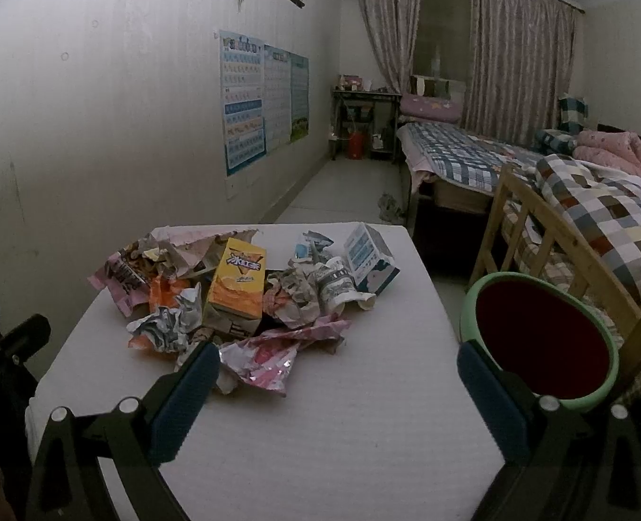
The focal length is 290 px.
**Question:** Would pixel (426, 131) be more than 4000 mm from the camera in this shot?
**Answer:** no

**Question:** Kindly provide the distance between pixel (559, 414) and pixel (114, 185).
**Answer:** 784 mm

**Question:** Pixel (298, 495) vs pixel (559, 414), which is nearer the lens?
**Answer:** pixel (559, 414)

